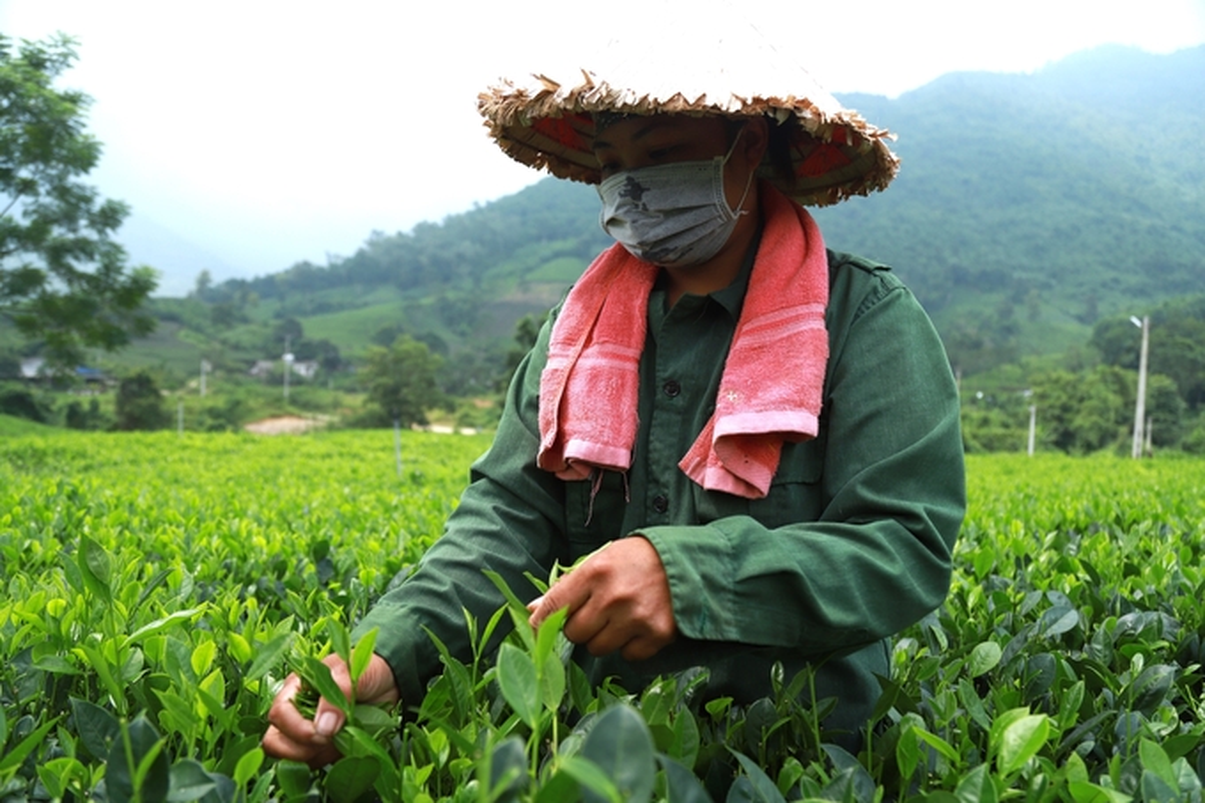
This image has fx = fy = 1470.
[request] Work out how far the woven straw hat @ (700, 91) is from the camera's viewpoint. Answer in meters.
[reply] Approximately 1.376m.
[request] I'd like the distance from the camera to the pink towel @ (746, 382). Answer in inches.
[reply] 54.2in from the camera.
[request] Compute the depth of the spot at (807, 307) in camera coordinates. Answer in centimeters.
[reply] It's 140.2cm away.
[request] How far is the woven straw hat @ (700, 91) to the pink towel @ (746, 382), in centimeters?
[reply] Best guess: 27.6cm.
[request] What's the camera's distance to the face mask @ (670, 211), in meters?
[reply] The face mask @ (670, 211) sits about 1.501m away.
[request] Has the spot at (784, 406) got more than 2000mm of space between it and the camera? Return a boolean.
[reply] false
